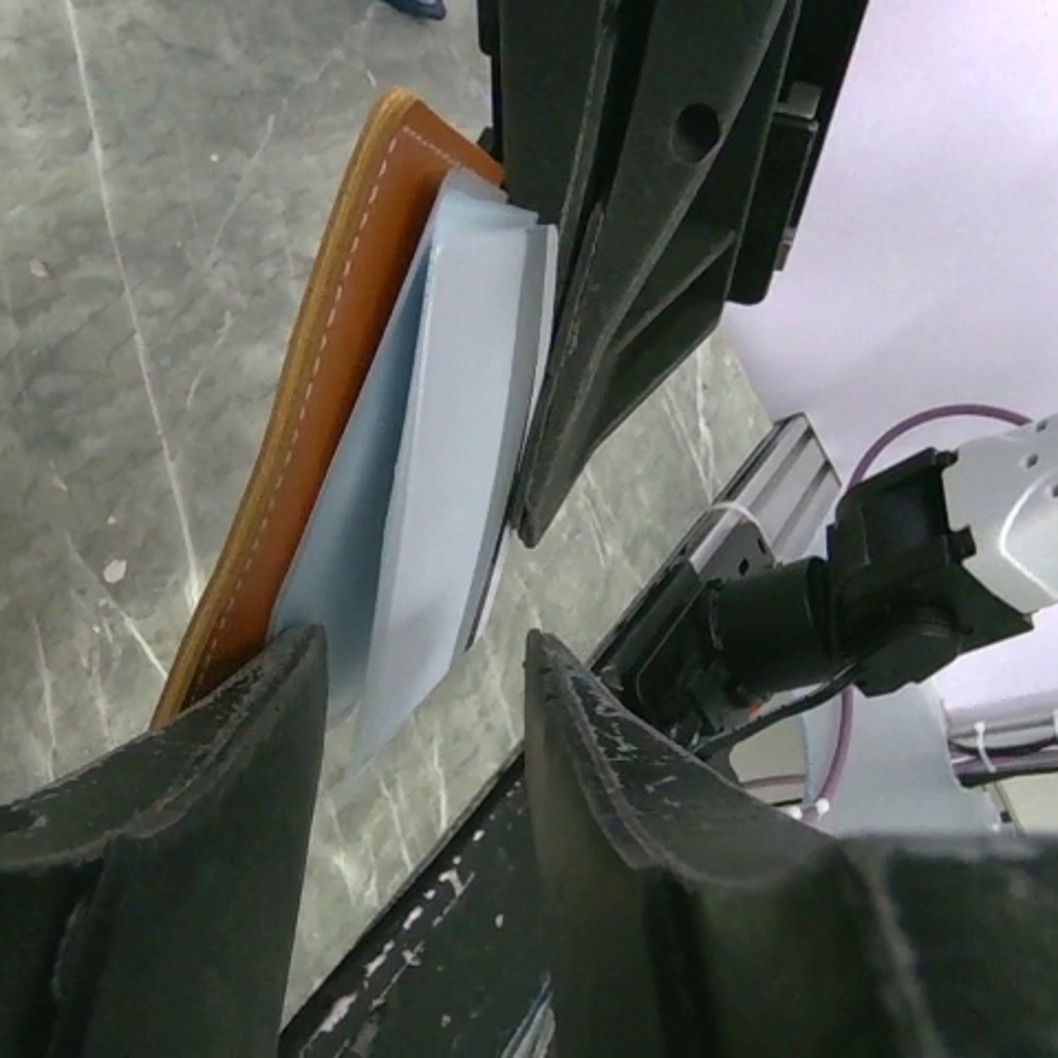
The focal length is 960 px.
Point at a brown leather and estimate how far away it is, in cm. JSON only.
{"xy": [408, 148], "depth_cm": 10.8}
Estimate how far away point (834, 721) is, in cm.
58.9
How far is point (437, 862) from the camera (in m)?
0.327
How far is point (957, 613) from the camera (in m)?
0.402
